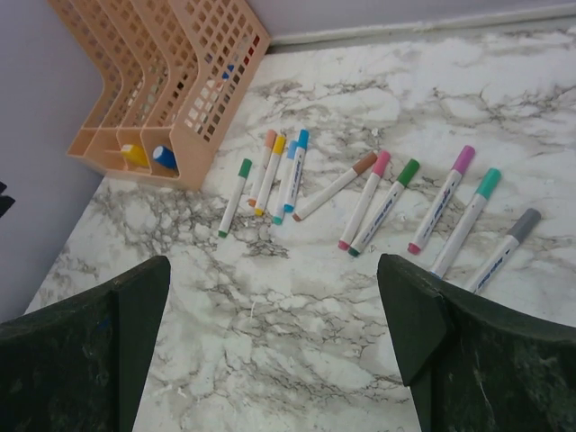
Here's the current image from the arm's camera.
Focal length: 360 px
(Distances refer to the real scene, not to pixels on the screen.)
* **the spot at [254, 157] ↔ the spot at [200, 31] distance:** 0.20 metres
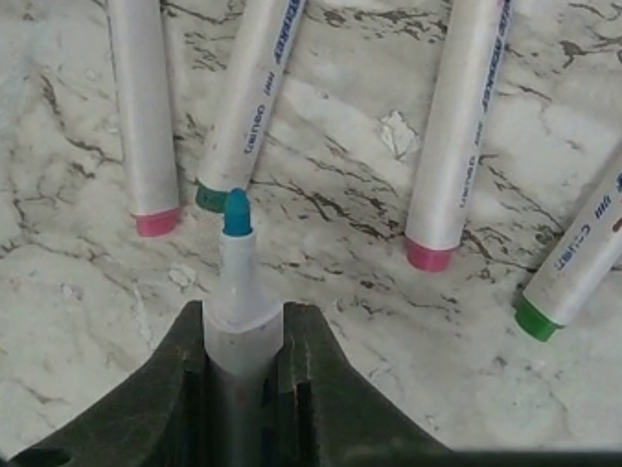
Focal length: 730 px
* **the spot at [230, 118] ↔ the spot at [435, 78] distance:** 0.05 metres
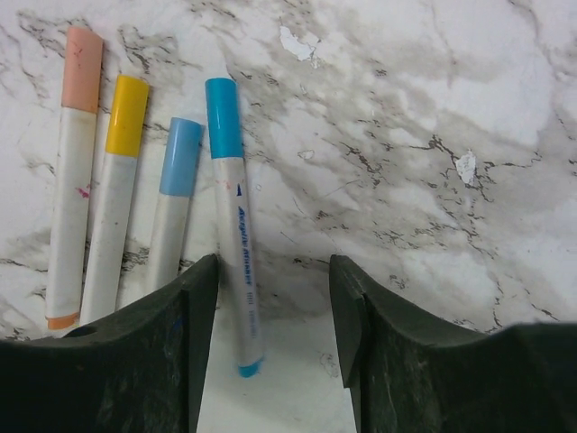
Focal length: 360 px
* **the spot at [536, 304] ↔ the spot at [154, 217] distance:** 0.17 metres
